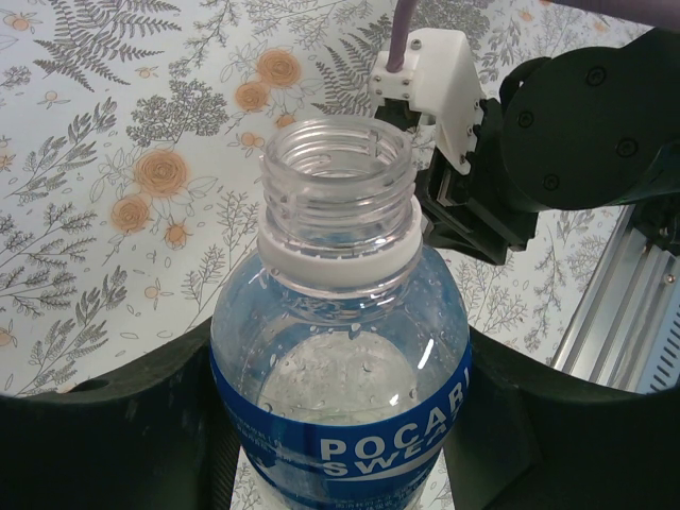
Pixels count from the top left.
### whats closer to the camera the spot at column 516, row 248 or the spot at column 134, row 430
the spot at column 134, row 430

### Compute the depth of the bottle at column 340, row 351 in camera coordinates. (in millimetres)
90 mm

### How far is the blue label at column 351, row 452 located from the bottle at column 340, row 351 (millimetres)?
21 mm

